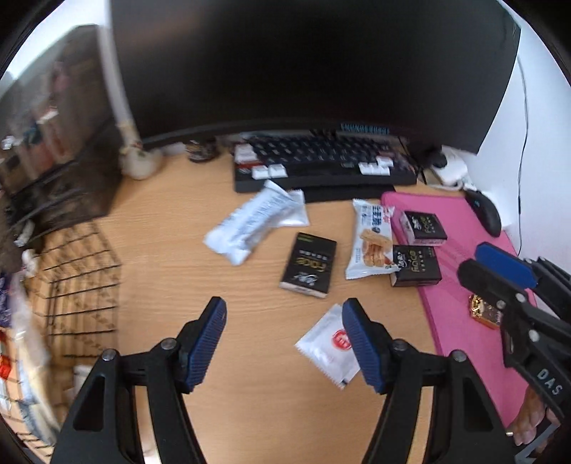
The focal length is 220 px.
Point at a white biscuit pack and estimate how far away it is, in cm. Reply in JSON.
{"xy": [371, 237], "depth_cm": 23.4}
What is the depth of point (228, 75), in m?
0.163
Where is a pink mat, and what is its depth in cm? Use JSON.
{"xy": [450, 291], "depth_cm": 21.7}
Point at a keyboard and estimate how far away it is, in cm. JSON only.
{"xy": [321, 164], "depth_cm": 31.1}
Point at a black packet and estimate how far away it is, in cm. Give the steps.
Location: (308, 265)
Opposite edges: (288, 259), (332, 270)
Apparent size = √((332 − 288)² + (270 − 259)²) = 45 px
Real size ≈ 4.5 cm
Depth = focal length × real size / apparent size = 220 × 4.5 / 45 = 22.0 cm
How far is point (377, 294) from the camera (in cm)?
22.0
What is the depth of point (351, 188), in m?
0.315
